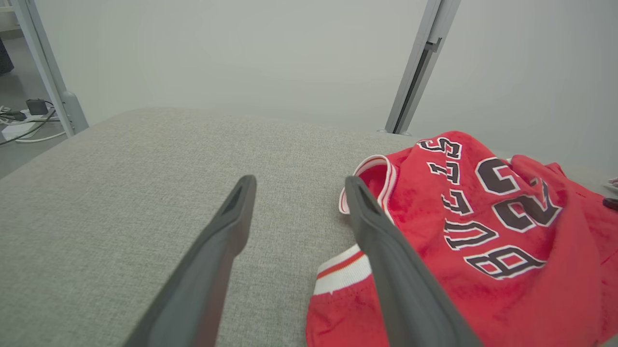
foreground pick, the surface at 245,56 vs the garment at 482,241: the garment at 482,241
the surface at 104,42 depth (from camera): 61.7 cm
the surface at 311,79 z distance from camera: 64.2 cm
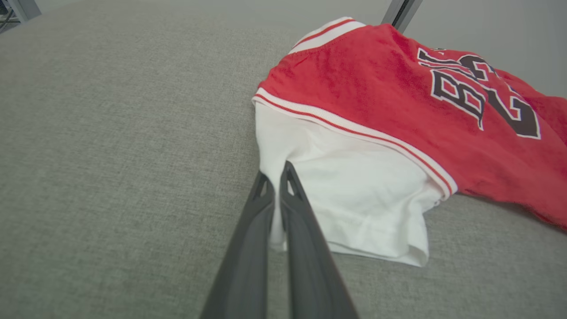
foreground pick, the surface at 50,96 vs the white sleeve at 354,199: the white sleeve at 354,199
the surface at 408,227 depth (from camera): 13.1 cm
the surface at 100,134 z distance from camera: 14.5 cm
